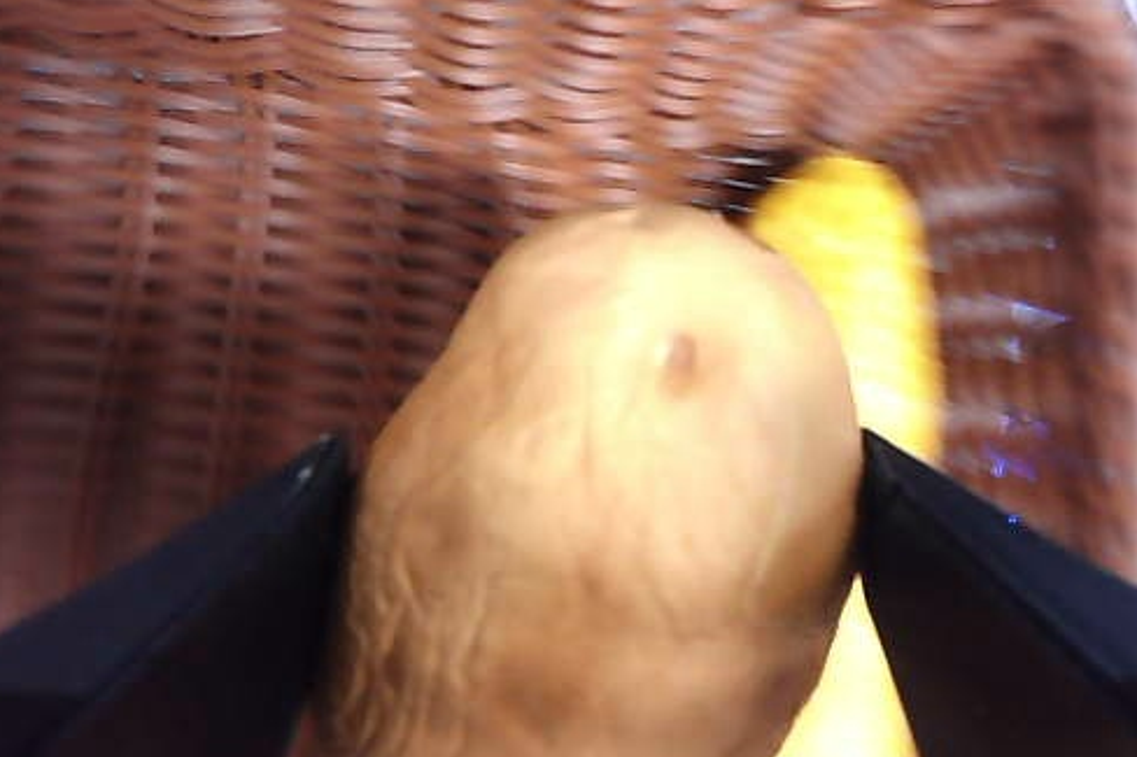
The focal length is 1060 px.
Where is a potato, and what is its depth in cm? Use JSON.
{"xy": [597, 574], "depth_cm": 9.8}
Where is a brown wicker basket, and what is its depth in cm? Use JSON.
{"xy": [168, 220], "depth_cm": 20.6}
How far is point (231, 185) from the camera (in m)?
0.210
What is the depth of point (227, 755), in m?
0.098
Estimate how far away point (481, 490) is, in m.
0.102
